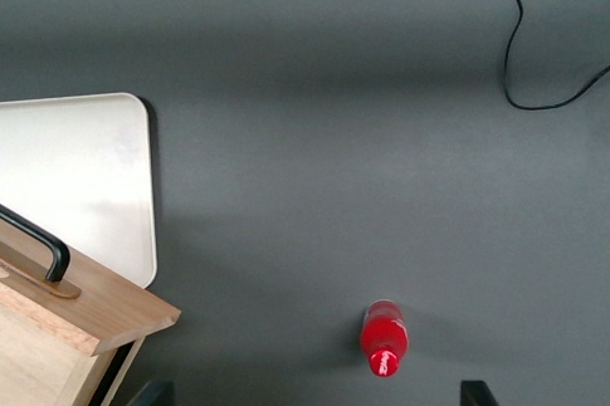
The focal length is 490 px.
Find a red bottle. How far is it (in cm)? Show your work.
Pixel: (385, 338)
Endpoints: (360, 339), (408, 339)
Size in the image = 408 − 360 = 48 px
Actual size ≈ 5.0 cm
Depth = focal length × actual size / size in the image = 490 × 5.0 / 48 = 51.0 cm
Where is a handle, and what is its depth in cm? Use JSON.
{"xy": [20, 223], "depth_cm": 39.2}
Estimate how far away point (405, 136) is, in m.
0.626
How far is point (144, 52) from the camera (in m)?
0.646
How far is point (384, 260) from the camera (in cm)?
63.3
